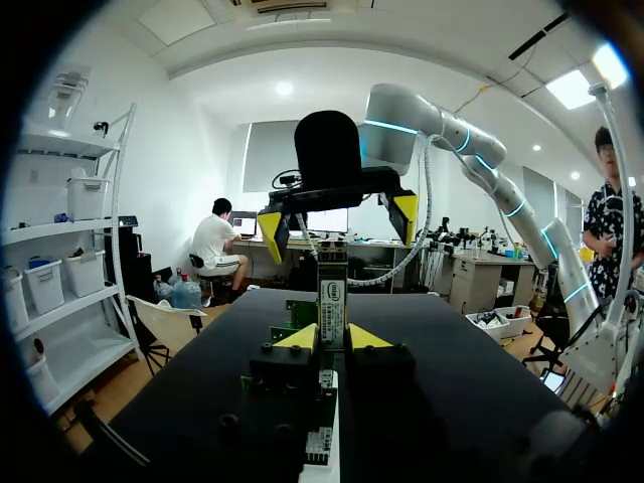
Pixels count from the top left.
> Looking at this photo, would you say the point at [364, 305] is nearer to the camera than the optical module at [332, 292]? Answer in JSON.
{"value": false}
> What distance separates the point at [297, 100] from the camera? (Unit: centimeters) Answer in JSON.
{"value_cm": 239.4}
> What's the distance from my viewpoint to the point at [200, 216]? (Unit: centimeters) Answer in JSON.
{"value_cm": 255.6}
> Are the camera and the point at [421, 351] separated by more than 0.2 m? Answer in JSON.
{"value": true}
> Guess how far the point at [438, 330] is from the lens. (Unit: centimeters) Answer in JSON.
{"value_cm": 45.5}
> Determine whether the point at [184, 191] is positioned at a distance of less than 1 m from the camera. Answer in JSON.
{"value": false}
